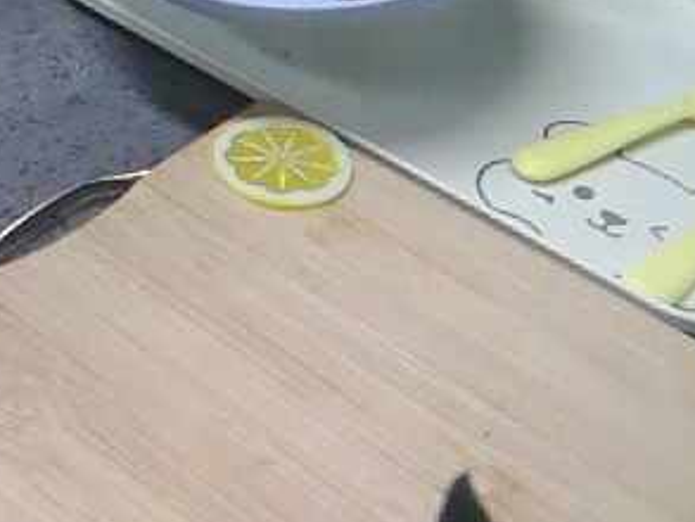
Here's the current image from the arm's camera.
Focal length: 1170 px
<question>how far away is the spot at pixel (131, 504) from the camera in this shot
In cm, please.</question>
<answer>34.7 centimeters</answer>
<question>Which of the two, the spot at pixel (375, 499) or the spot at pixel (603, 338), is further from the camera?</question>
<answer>the spot at pixel (603, 338)</answer>
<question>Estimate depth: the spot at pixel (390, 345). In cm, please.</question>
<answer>42.0 centimeters</answer>
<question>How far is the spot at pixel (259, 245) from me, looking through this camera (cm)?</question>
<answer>44.5 centimeters</answer>
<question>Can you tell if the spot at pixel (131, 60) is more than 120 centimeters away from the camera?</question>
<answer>nope</answer>
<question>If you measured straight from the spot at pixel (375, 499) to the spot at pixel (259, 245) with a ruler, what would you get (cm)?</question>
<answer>11.9 centimeters</answer>
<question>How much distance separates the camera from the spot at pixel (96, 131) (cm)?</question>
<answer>50.5 centimeters</answer>
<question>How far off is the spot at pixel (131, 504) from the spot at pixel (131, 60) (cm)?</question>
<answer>26.7 centimeters</answer>
